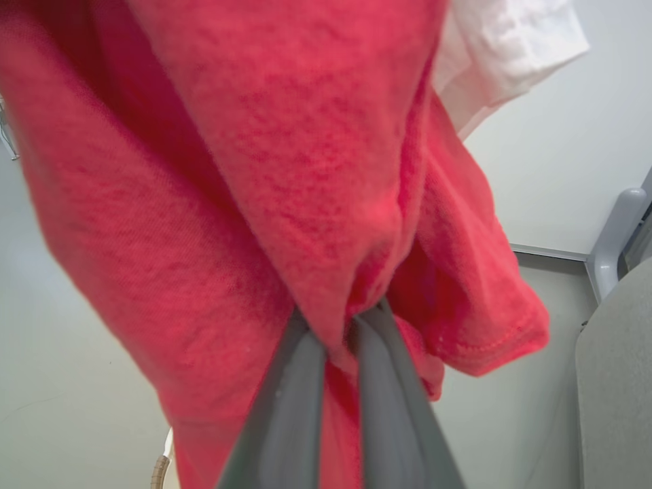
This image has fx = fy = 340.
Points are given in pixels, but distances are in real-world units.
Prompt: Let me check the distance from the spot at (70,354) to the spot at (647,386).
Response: about 37.1 in

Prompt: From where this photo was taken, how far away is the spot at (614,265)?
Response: about 23.9 in

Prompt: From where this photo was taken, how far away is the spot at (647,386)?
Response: about 10.8 in

